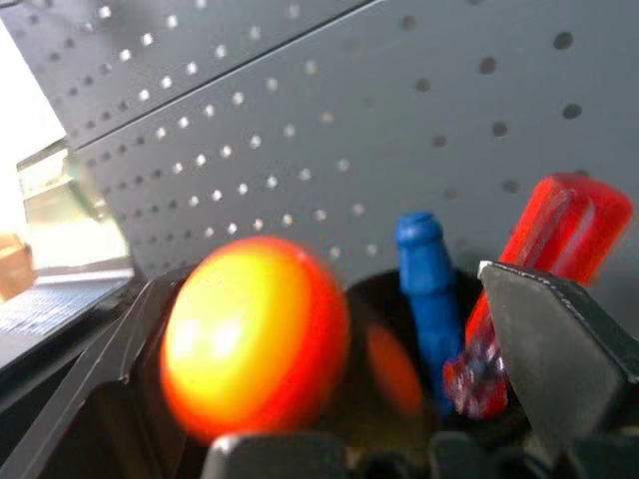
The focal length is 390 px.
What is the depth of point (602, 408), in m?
0.064
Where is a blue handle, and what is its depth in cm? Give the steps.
Location: (426, 273)
Endpoints: (414, 318), (456, 306)
Apparent size = √((456 - 414)² + (318 - 306)²) = 44 px
Real size ≈ 1.7 cm
Depth = focal length · real size / apparent size = 390 · 1.7 / 44 = 15.1 cm
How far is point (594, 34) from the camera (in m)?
0.139
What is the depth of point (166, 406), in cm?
6.7
